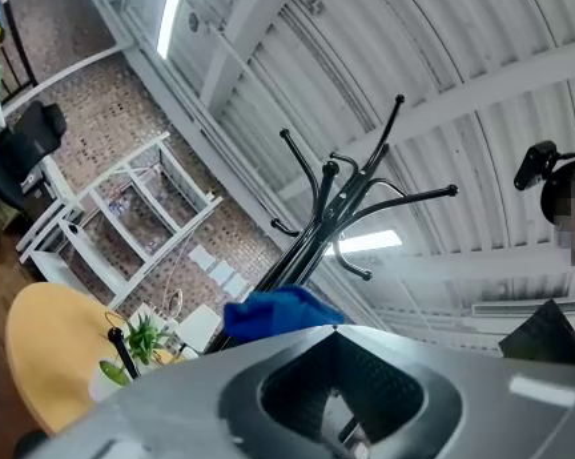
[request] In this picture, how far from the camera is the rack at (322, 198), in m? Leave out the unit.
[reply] 0.27
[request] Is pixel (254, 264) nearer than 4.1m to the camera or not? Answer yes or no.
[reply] yes
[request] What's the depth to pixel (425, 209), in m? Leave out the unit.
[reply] 1.82
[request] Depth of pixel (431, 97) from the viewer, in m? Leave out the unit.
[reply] 1.13
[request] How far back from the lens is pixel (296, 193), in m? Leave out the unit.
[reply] 2.59
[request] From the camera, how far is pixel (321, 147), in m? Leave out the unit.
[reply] 2.19
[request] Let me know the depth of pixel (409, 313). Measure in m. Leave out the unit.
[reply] 3.16
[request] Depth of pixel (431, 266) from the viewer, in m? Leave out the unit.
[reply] 2.08
